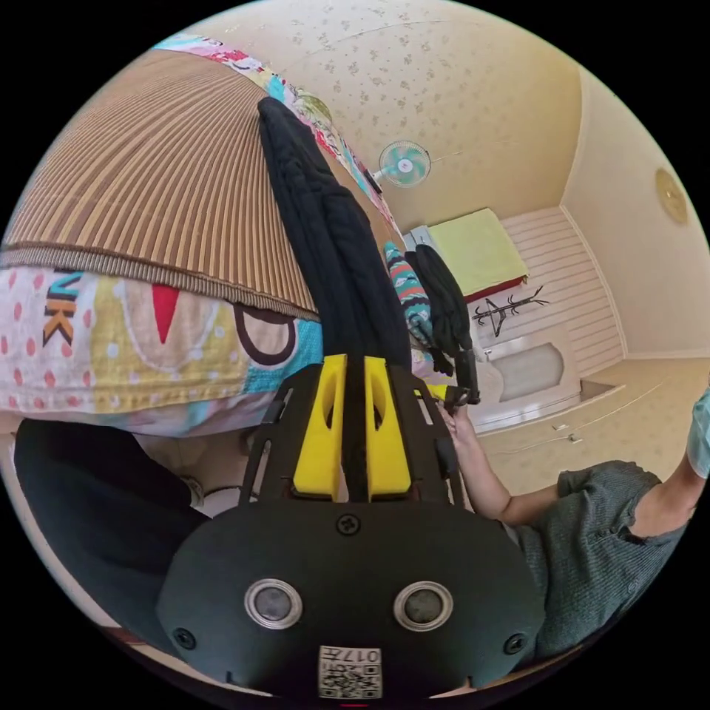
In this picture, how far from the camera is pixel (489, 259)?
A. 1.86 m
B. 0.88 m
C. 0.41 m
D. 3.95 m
A.
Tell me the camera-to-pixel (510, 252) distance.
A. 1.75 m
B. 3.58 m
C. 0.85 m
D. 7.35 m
A.
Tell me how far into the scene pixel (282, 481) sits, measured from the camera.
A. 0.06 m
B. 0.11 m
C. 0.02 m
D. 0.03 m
A.
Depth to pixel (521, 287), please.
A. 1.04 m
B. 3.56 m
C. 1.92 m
C.
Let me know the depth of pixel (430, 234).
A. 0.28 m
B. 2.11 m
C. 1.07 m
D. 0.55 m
B.
